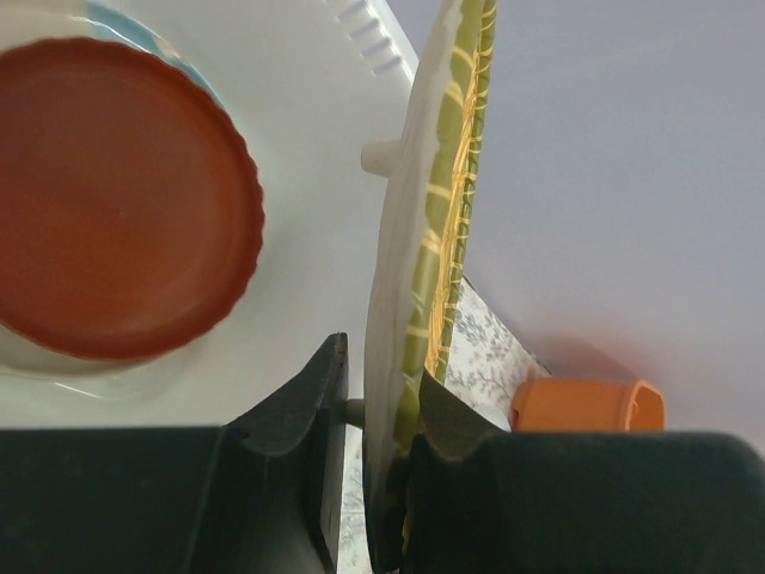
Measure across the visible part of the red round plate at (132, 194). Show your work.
Real size ~ 17.8 cm
Edges: (132, 49), (132, 359)
Size in pixels = 359 - 49 = 310 px
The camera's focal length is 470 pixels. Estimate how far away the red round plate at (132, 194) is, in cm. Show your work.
Distance = focal length * real size / size in pixels = 470 * 17.8 / 310 = 27.0 cm
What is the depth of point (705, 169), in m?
0.331
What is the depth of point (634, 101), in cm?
30.4
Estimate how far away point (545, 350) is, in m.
0.759
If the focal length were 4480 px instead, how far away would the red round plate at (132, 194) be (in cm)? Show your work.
Distance = focal length * real size / size in pixels = 4480 * 17.8 / 310 = 257.2 cm
